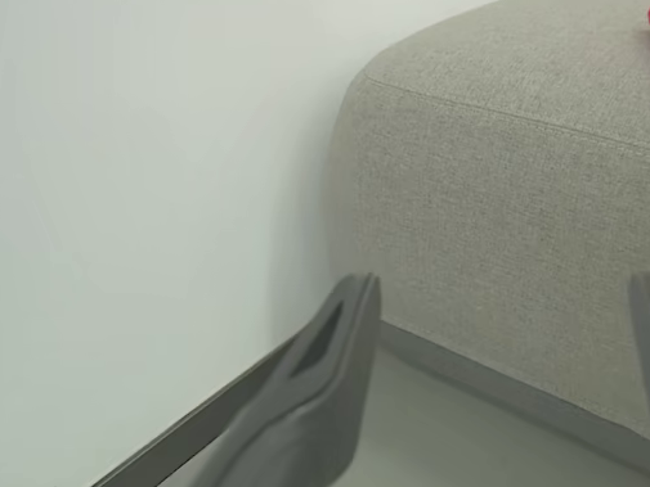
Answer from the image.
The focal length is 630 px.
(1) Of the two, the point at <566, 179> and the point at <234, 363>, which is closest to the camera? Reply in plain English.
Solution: That would be the point at <566, 179>.
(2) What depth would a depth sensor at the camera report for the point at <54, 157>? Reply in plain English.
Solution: That's 45.5 cm.
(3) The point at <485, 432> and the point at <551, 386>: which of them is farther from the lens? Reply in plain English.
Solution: The point at <485, 432>, I'd say.
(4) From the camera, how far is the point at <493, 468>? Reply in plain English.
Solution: That's 56.4 cm.
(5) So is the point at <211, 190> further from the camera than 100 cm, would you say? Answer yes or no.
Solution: No.
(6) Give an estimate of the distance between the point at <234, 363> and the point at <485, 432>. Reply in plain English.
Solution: They're about 24.6 cm apart.
